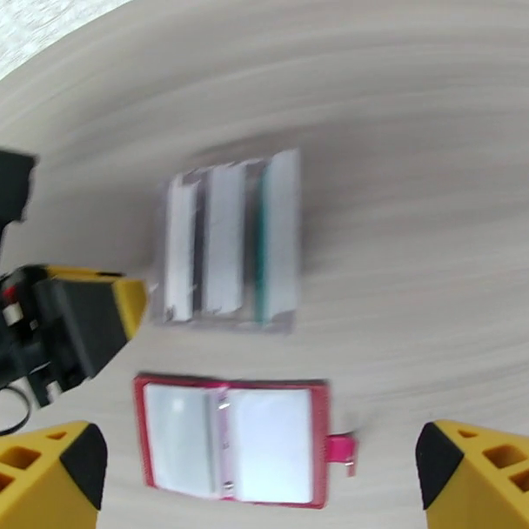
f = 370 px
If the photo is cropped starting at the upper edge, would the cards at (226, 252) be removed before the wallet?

Yes.

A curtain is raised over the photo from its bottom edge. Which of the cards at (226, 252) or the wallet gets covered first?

The wallet.

